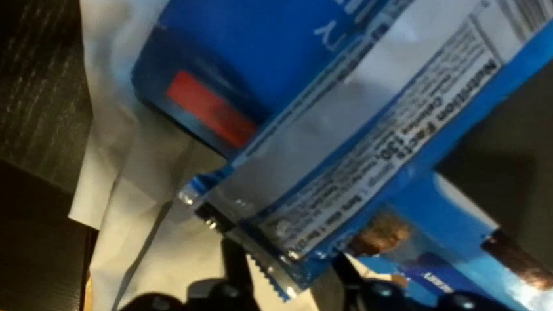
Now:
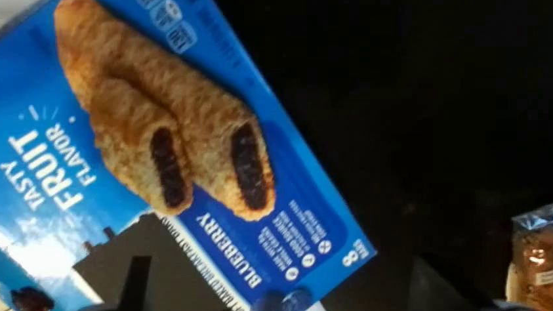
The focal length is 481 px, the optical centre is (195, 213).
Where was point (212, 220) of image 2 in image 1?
out of view
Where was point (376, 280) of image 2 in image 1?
out of view
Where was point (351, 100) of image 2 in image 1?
out of view
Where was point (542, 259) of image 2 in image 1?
out of view
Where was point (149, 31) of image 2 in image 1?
out of view
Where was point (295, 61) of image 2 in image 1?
out of view
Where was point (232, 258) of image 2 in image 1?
out of view
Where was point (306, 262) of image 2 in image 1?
out of view
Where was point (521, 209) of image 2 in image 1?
out of view
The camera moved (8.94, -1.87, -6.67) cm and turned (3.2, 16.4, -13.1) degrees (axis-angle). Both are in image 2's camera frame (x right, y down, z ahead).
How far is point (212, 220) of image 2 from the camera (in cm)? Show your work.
Match in image 1: out of view, so can't triangulate
Estimated depth ≈ 23.5 cm
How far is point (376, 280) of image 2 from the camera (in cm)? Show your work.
Match in image 1: out of view, so can't triangulate
Estimated depth ≈ 34.7 cm
